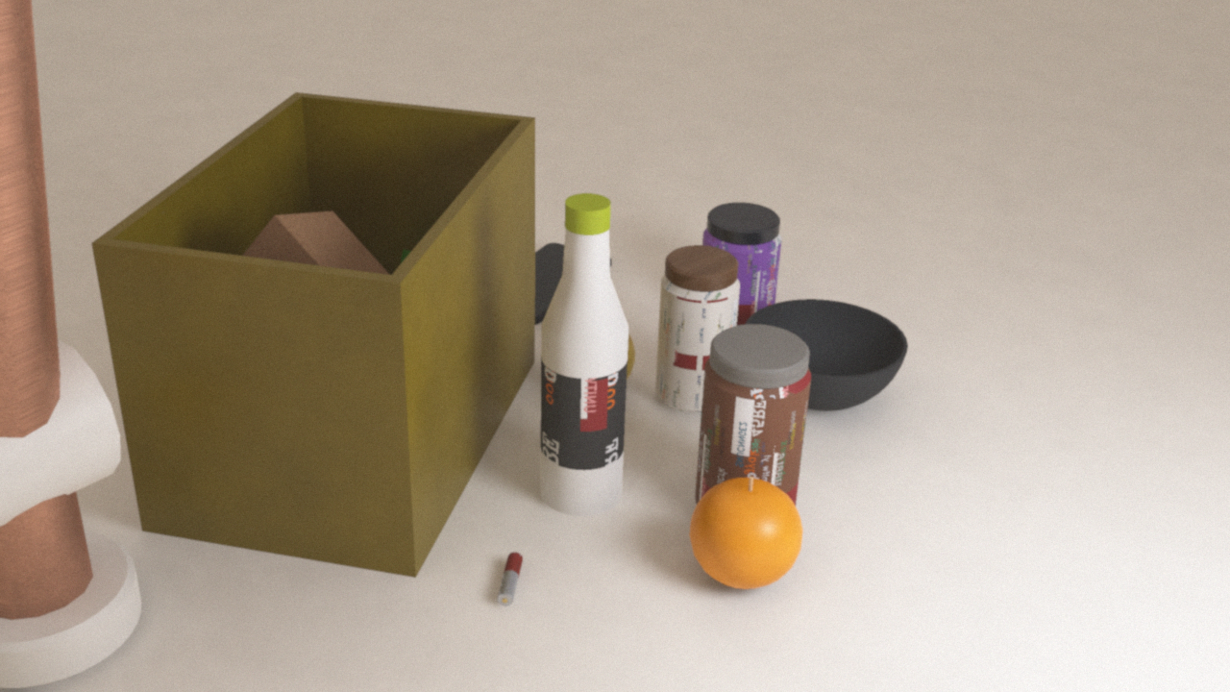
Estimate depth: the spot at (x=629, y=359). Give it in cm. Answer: 108.5
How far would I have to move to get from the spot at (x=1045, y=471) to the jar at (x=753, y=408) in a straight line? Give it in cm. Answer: 28.0
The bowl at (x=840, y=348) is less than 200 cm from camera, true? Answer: Yes
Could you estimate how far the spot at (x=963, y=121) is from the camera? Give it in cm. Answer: 172.6
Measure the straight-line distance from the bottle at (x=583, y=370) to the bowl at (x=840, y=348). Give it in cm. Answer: 33.0
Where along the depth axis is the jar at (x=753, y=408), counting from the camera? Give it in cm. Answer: 89.3
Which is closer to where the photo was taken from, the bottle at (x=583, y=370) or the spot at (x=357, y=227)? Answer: bottle at (x=583, y=370)
